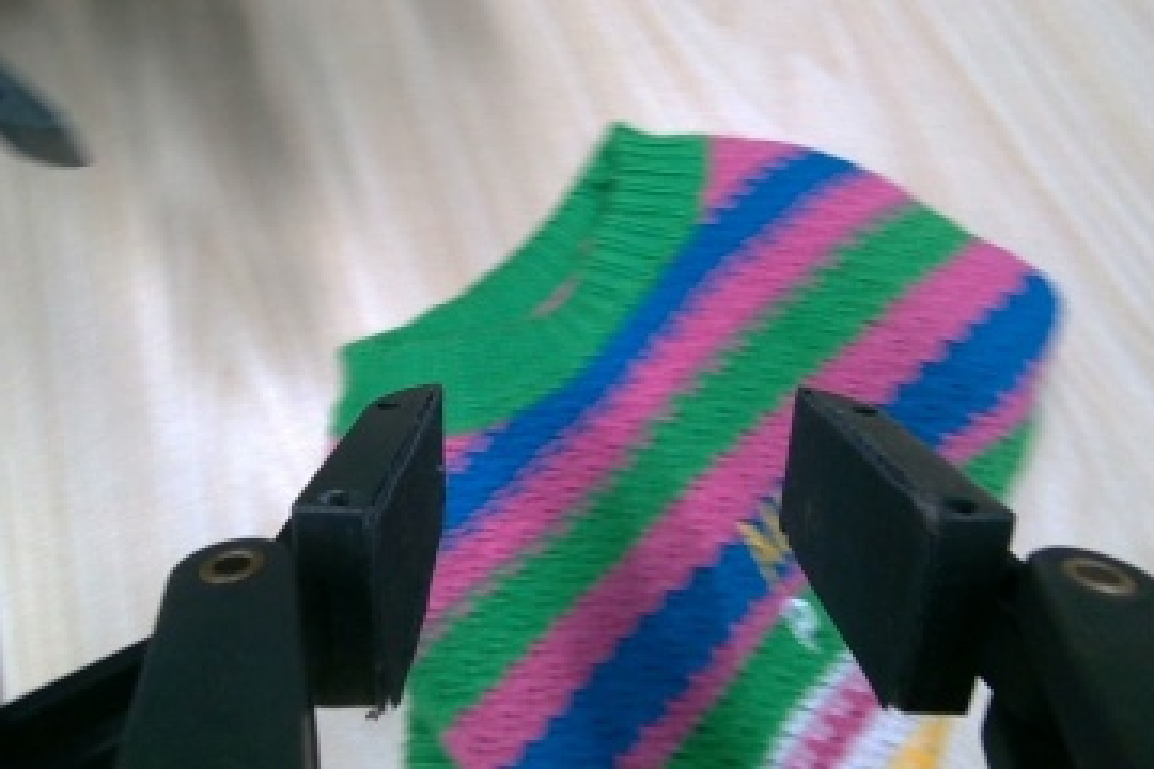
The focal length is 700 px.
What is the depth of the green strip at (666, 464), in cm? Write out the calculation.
Physical span ≈ 16.8 cm
Opposite edges: (420, 696), (932, 215)
Span in pixels = sqrt((932 - 420)^2 + (696 - 215)^2) = 702 px
Depth = focal length * physical span / span in pixels = 700 * 16.8 / 702 = 16.8 cm
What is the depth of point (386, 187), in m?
0.199
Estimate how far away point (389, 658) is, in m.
0.073
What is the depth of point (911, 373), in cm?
16.2
